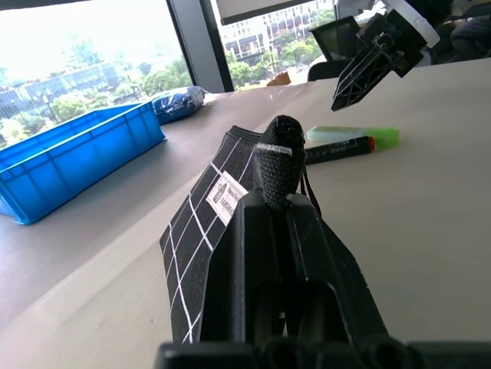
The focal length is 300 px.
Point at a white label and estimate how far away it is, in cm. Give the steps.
Position in the image: (227, 191)
Endpoints: (215, 212), (236, 181)
Span in pixels = √((236 − 215)² + (212 − 181)²) = 37 px
True span ≈ 2.3 cm
Depth = focal length × true span / span in pixels = 300 × 2.3 / 37 = 18.6 cm
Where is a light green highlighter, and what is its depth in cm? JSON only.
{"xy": [386, 137], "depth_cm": 31.7}
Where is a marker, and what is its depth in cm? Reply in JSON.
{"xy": [362, 145], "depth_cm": 31.6}
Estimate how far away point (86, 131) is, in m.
0.465
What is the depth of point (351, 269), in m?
0.066
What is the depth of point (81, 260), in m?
0.292
